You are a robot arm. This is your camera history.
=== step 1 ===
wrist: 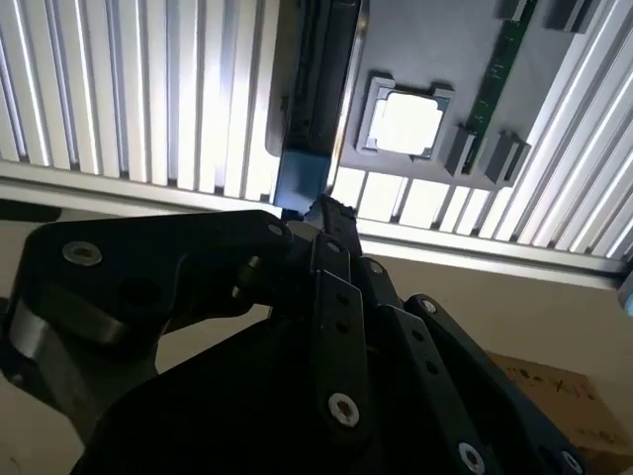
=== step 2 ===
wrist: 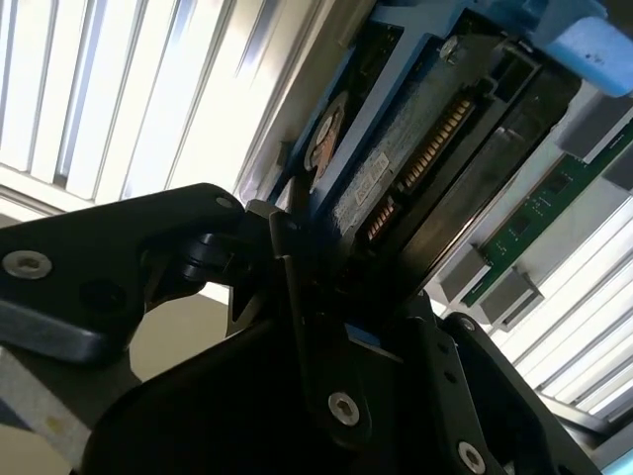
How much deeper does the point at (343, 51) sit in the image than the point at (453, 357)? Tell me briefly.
0.100 m behind.
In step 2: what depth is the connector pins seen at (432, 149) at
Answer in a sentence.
It's about 0.098 m away.
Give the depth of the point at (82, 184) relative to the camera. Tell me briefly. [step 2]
About 0.250 m from the camera.
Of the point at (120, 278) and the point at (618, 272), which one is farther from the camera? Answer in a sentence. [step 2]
It would be the point at (618, 272).
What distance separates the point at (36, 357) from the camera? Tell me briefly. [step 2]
Maybe 0.061 m.
